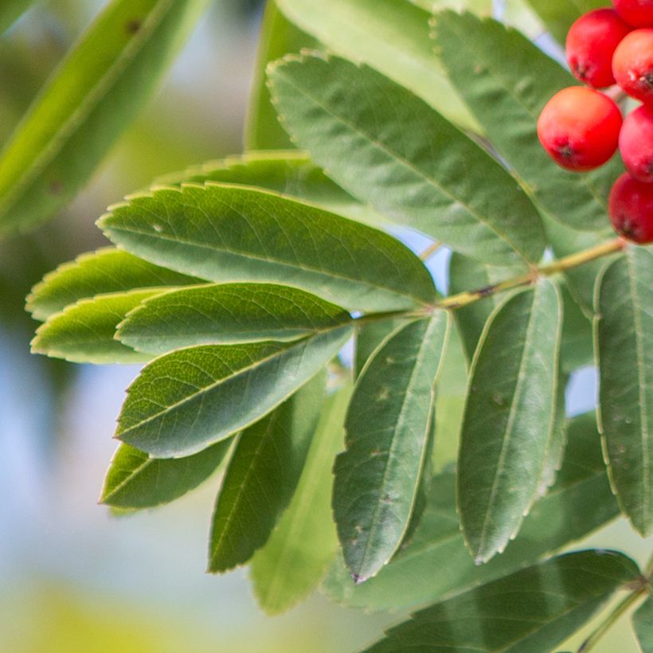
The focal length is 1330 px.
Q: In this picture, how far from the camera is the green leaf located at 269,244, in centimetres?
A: around 14.9 cm
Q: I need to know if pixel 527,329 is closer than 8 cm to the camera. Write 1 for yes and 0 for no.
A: 0
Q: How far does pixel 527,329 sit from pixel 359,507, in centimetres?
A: around 3.0 cm
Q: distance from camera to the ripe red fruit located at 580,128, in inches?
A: around 5.7 in
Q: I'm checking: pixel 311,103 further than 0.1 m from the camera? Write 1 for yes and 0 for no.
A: 1
